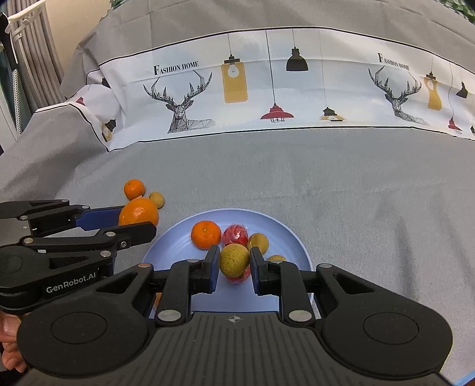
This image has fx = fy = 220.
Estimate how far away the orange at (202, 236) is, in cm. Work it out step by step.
Physical span ≈ 3.8 cm
Endpoints: (192, 241), (219, 228)
Span in the image = √((219 − 192)² + (241 − 228)²) = 30 px
Depth = focal length × physical span / span in the image = 220 × 3.8 / 30 = 27.9 cm
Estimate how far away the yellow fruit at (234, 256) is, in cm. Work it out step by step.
Physical span ≈ 2.1 cm
Endpoints: (234, 243), (234, 277)
Span in the image = 277 − 243 = 34 px
Depth = focal length × physical span / span in the image = 220 × 2.1 / 34 = 13.6 cm
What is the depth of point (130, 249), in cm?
29.5
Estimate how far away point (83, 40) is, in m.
0.46
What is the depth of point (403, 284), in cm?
19.5
